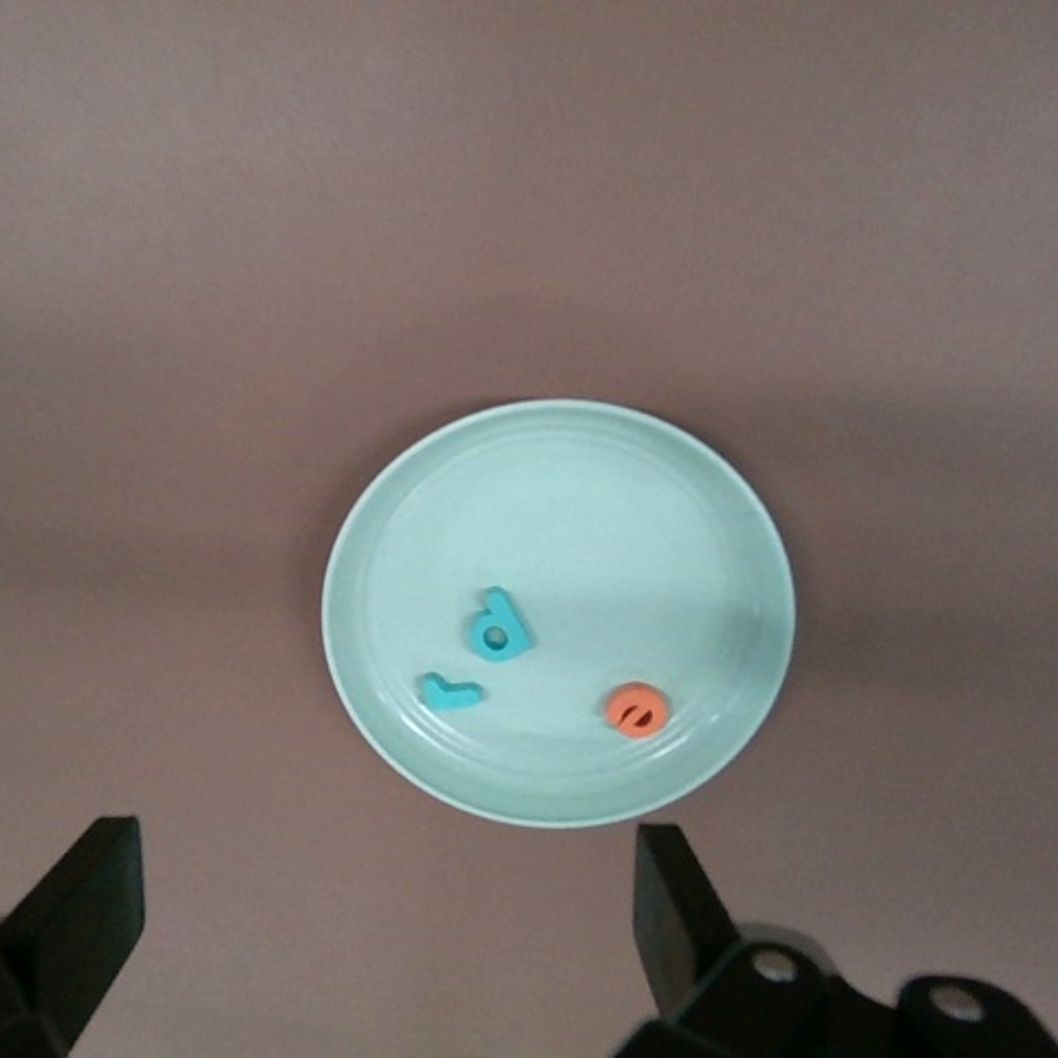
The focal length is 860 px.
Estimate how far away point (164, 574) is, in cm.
40.0
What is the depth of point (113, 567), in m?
0.40
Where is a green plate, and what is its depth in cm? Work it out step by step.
Pixel: (560, 611)
Edge pixels: (322, 613), (794, 613)
Size in pixels = 794 − 322 = 472 px
True size ≈ 19.8 cm
Distance = focal length × true size ÷ size in pixels = 860 × 19.8 ÷ 472 = 36.1 cm
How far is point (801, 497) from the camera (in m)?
0.36
